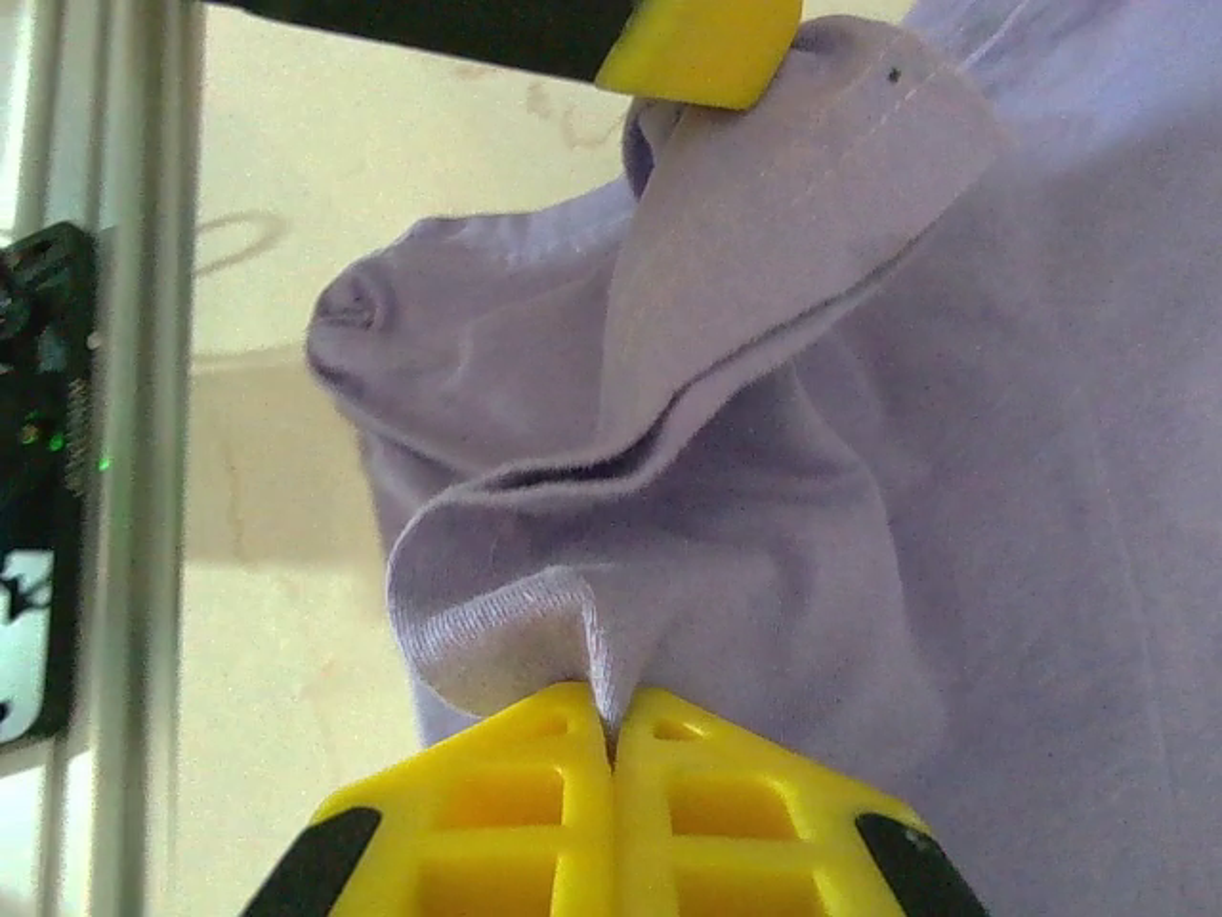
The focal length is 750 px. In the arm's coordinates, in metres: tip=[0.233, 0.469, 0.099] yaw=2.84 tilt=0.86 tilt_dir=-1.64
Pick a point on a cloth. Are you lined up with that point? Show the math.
Cloth: pixel (816, 430)
Spot straight below the gripper: (707, 732)
Gap right in the picture ≈ 0.029 m
Gap up in the picture ≈ 0.059 m
Picture right, in the arm's axes = (cos(yaw), sin(yaw)) = (cos(2.84), sin(2.84)) = (-0.955, 0.297)
Picture up, in the arm's axes = (-sin(yaw), cos(yaw)) = (-0.297, -0.955)
Move = gap right × picture right + gap up × picture up = 0.029 × (-0.955, 0.297) + 0.059 × (-0.297, -0.955) = (-0.045, -0.048) m
New position = tip + move = (0.233, 0.469) + (-0.045, -0.048) = (0.188, 0.421) m
Distance to move = √((-0.045)² + (-0.048)²) = 0.066 m
Lined up (within 0.02 m)? 0.066 ≥ 0.02, so no
